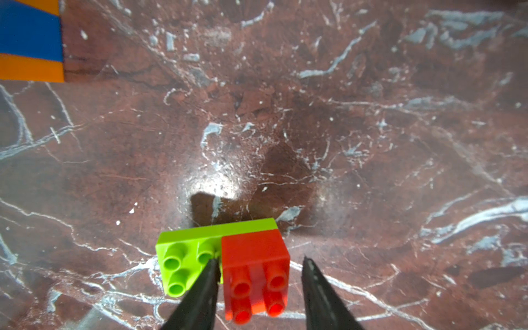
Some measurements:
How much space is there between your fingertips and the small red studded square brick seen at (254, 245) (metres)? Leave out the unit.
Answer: 0.012
